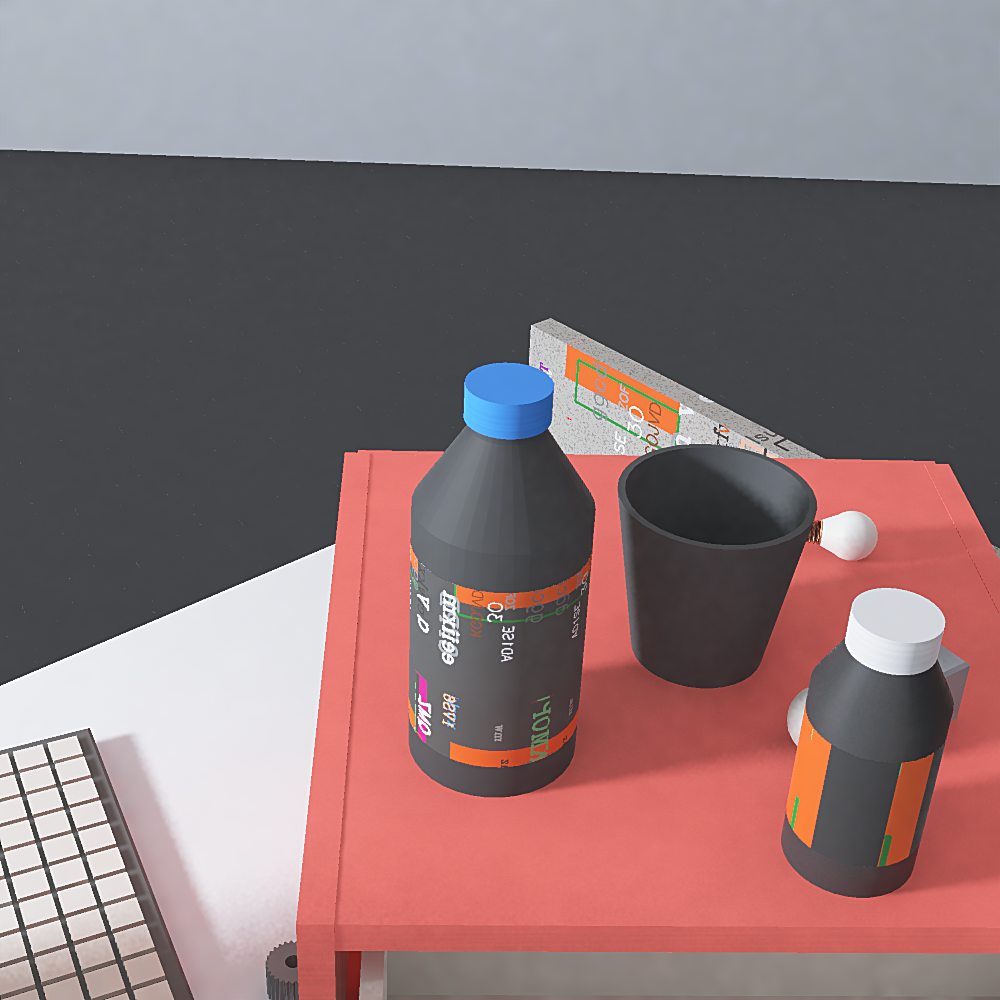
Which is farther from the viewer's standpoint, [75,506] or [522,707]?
[75,506]

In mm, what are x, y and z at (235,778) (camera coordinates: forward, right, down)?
(887, -150, 158)

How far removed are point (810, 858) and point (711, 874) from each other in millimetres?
35

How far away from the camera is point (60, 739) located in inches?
34.96

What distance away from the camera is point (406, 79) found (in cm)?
364.0

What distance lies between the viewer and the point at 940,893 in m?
0.549

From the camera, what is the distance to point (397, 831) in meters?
0.564

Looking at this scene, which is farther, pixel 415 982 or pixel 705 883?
pixel 415 982

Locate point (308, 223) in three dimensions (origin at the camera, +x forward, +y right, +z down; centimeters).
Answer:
(341.5, -41.7, -60.2)

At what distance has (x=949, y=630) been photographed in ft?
2.233

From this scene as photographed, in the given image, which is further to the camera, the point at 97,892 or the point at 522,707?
the point at 97,892

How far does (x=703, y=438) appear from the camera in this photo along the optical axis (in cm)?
105.1

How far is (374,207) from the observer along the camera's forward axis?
11.509 ft

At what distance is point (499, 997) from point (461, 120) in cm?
326.1

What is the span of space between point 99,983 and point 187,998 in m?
0.042

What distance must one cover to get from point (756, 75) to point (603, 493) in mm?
3089

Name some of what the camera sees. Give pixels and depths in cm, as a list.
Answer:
- cup (701, 586): 60.3 cm
- bottle (499, 594): 53.1 cm

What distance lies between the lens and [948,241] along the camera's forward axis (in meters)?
3.475
